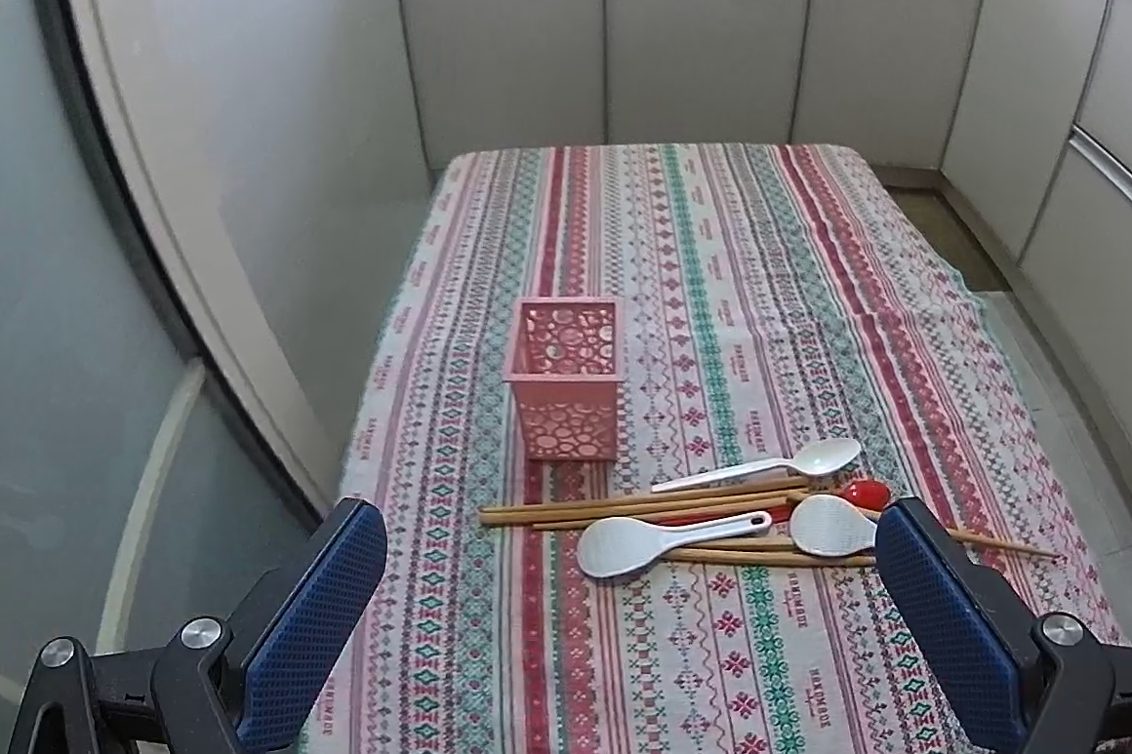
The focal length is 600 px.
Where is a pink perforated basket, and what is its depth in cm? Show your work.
Position in the image: (563, 355)
Edge pixels: (563, 297), (563, 459)
Apparent size = 459 - 297 = 162 px
Physical size: about 12.0 cm
Distance from the camera = focal length * physical size / apparent size = 600 * 12.0 / 162 = 44.4 cm
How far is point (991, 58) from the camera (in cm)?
101.5
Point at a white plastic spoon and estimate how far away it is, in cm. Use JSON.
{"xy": [824, 527], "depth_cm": 39.5}
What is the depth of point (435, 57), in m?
1.08
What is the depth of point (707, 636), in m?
0.35
